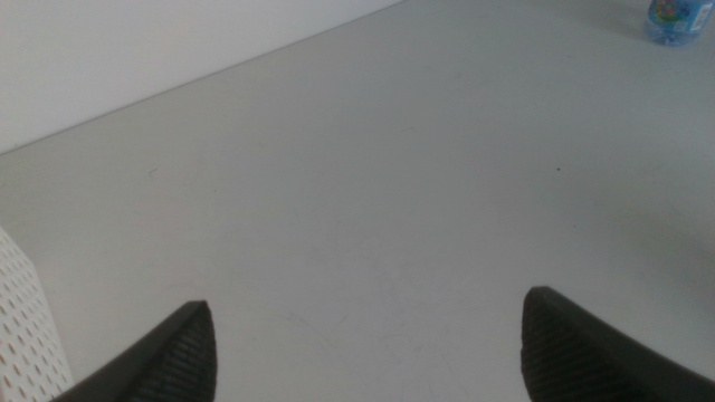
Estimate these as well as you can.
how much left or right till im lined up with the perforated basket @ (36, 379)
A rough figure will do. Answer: 9 in to the left
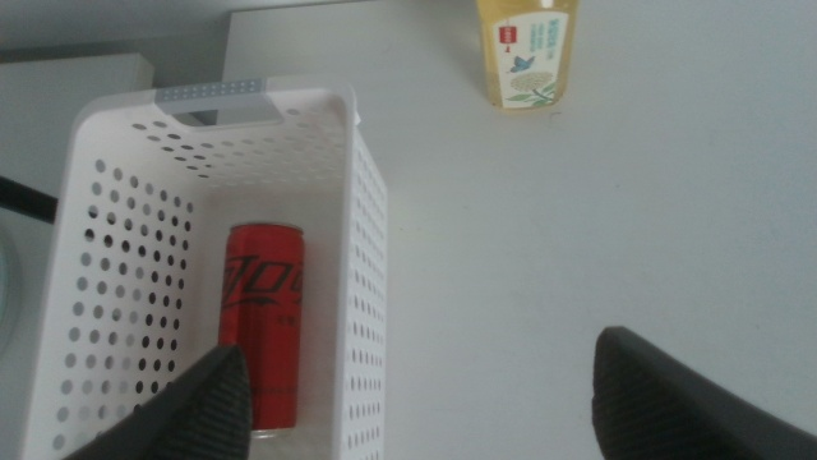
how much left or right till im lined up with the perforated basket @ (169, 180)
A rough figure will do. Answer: 7 in to the left
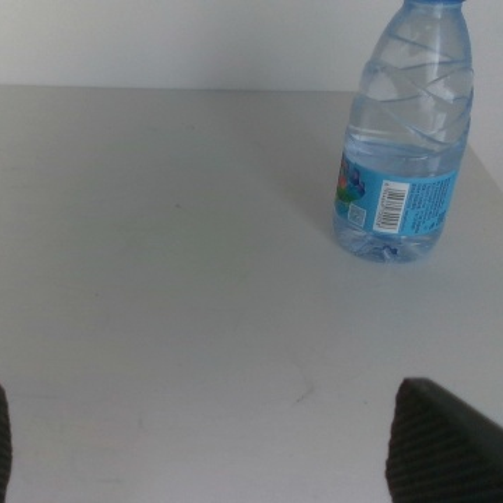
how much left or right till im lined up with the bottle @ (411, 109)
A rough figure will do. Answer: 5 in to the right
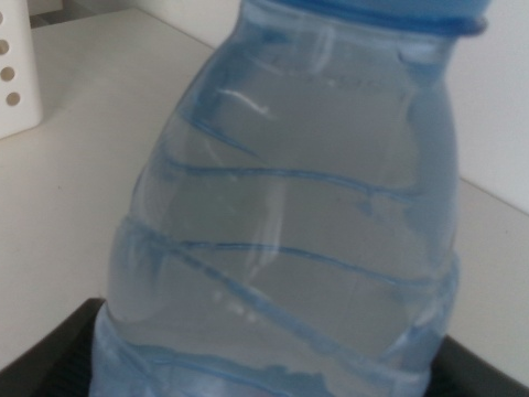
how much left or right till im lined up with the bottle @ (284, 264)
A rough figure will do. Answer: 1 in to the right
